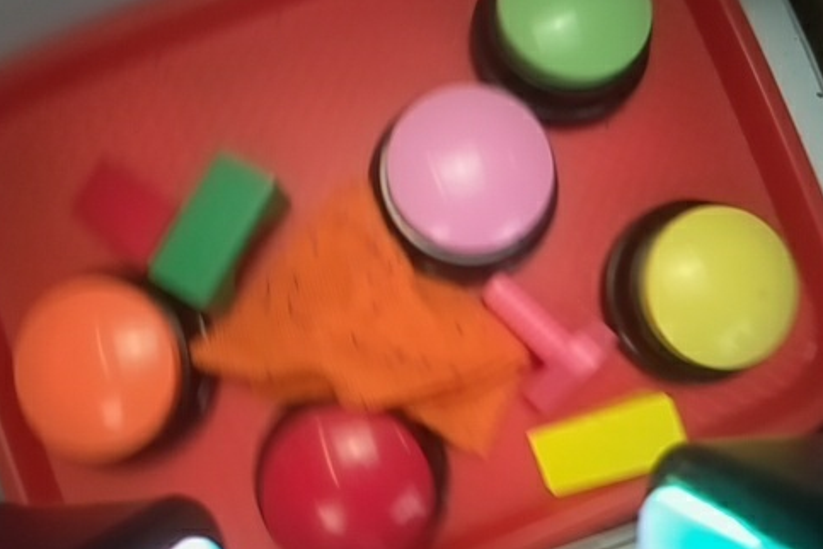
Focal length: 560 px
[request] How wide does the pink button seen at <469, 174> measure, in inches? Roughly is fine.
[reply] 3
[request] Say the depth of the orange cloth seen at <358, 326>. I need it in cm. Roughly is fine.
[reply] 23
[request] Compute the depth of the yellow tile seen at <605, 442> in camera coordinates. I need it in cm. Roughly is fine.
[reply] 25
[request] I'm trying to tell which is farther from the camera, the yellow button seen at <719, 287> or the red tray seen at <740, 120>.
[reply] red tray
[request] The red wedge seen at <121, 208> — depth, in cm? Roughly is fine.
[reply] 25
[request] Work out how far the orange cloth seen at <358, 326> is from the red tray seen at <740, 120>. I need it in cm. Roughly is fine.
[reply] 22
